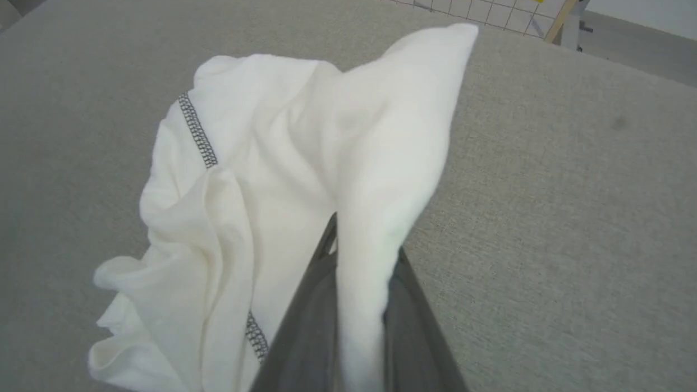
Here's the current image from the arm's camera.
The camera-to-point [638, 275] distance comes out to 14.7 cm.
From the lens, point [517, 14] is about 64.8 cm away.
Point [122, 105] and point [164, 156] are 13.8 cm apart.
